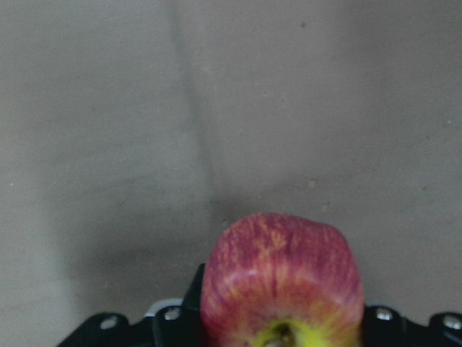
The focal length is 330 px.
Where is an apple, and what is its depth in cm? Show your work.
Location: (283, 287)
Endpoints: (203, 280), (359, 280)
Size in the image = 359 − 203 = 156 px
Actual size ≈ 5.2 cm
Distance from the camera = focal length × actual size ÷ size in the image = 330 × 5.2 ÷ 156 = 11.0 cm
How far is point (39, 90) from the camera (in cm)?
16.6
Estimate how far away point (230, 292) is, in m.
0.105
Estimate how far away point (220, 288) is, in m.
0.106
